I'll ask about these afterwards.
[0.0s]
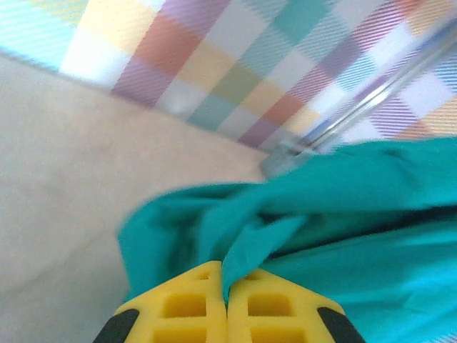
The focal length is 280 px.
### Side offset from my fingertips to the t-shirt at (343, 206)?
4.0 centimeters right

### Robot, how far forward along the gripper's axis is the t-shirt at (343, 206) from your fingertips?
1.2 centimeters

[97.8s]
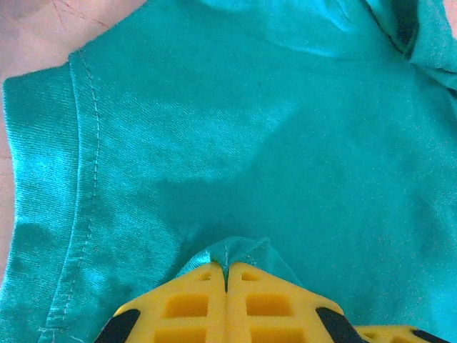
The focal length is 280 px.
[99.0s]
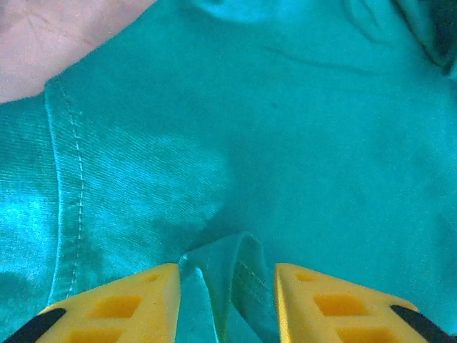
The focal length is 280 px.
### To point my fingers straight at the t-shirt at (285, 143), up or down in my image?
Up

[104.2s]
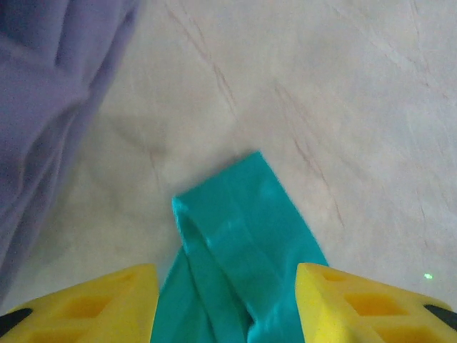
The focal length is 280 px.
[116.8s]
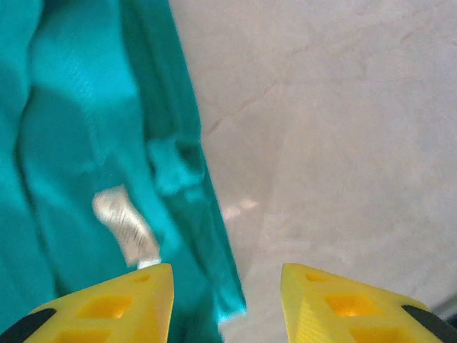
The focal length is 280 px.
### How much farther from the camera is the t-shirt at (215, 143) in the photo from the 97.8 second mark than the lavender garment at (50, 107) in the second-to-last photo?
4.9 centimeters

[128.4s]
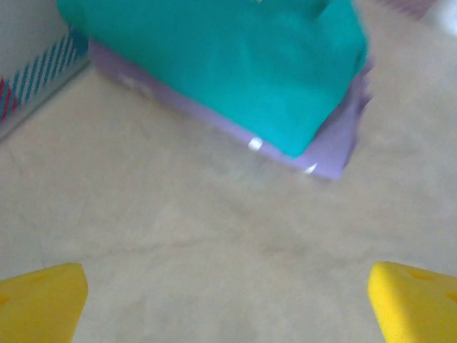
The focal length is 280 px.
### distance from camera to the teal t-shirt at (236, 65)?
19.7 centimeters

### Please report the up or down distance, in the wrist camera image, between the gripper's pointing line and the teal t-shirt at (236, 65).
5.4 centimeters up

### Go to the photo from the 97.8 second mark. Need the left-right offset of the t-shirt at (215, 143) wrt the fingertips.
0.4 centimeters left

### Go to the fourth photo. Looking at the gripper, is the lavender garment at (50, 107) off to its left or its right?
Left

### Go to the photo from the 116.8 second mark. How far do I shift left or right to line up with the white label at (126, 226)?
4.7 centimeters left

